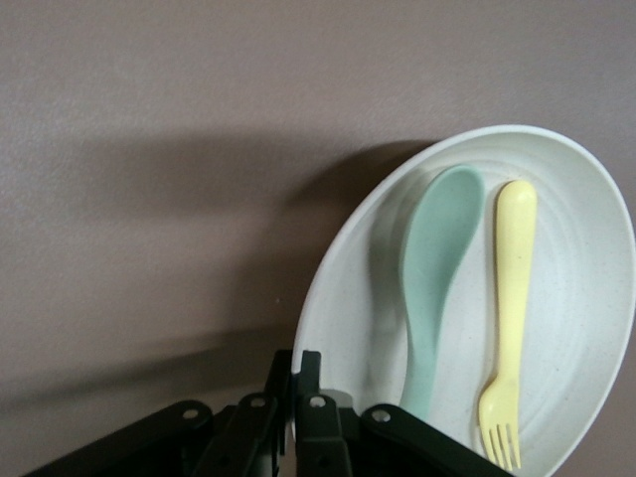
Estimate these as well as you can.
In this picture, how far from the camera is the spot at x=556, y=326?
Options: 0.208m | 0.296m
0.208m
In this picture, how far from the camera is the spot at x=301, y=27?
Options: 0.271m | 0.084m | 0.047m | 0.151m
0.151m
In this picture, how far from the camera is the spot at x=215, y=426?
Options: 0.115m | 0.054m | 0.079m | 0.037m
0.115m
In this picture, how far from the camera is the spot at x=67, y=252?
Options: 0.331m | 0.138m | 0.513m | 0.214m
0.138m
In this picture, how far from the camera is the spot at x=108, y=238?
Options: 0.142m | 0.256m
0.142m
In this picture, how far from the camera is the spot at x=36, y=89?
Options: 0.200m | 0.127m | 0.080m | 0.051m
0.127m
